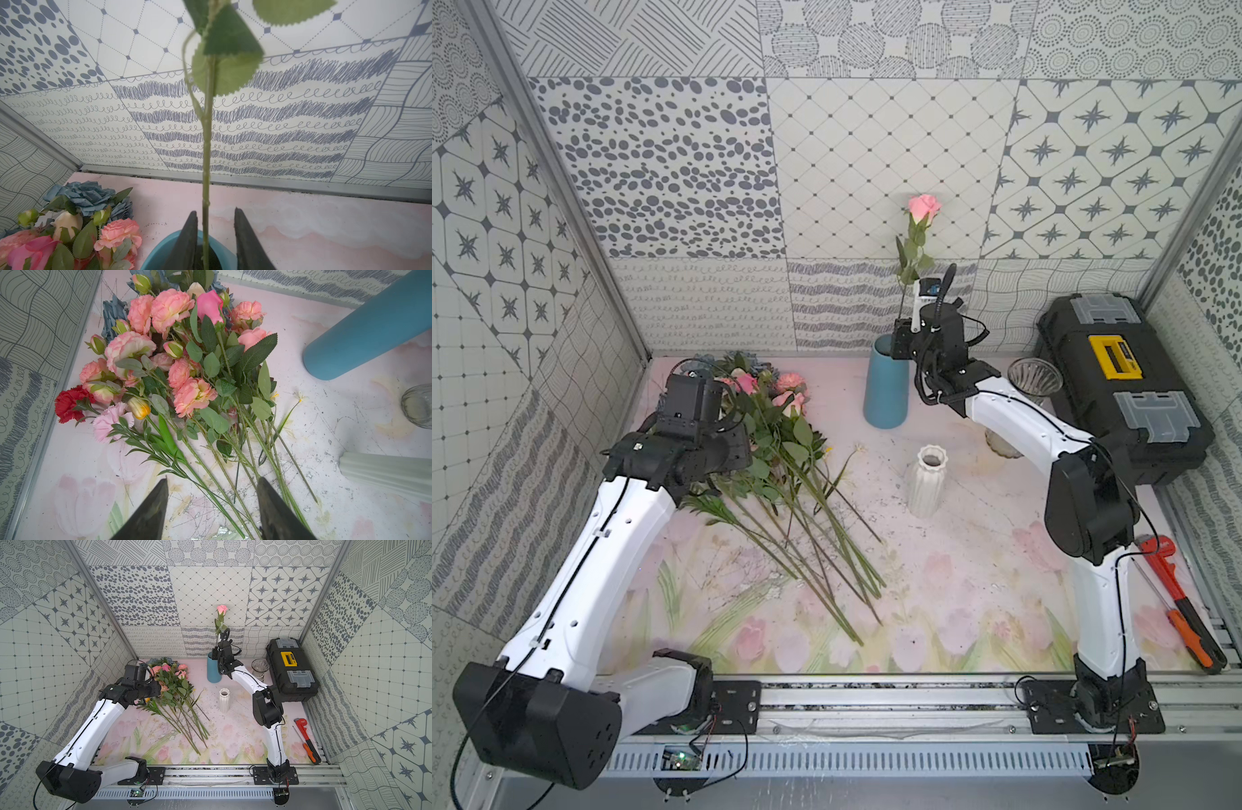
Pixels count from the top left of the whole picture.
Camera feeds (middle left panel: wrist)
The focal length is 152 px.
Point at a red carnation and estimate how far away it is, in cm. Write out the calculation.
Position in the image: (67, 405)
Edges: (69, 389), (80, 419)
Size in the image = √((80 − 69)² + (419 − 389)²) = 32 px
Real size ≈ 5.3 cm
Distance = focal length × real size / size in the image = 152 × 5.3 / 32 = 25.2 cm
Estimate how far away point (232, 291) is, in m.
0.406
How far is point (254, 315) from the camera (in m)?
0.301
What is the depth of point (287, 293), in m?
0.439
